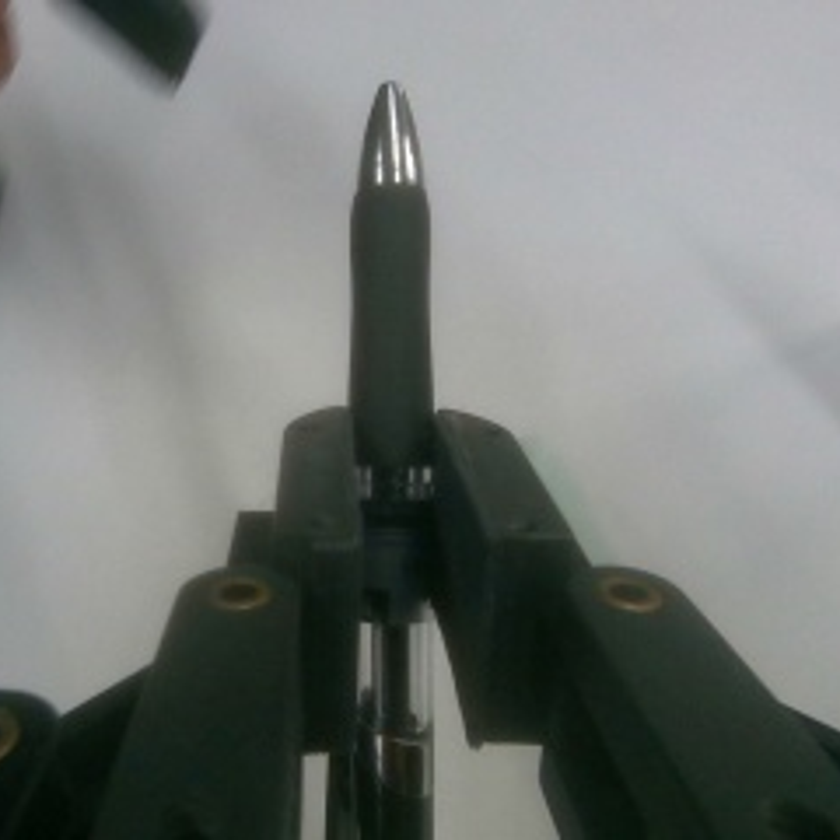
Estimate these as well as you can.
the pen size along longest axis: 4 cm
